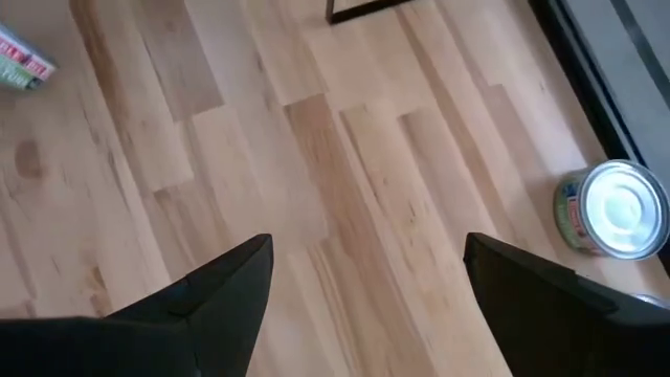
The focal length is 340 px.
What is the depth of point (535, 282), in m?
0.07
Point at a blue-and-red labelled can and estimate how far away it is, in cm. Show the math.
Location: (610, 199)
Edges: (611, 161), (611, 256)
Size in the image = 256 - 161 = 95 px
Physical size ~ 8.1 cm
Depth = focal length * physical size / size in the image = 340 * 8.1 / 95 = 29.0 cm
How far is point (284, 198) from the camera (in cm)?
28.1
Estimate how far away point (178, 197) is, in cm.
26.9
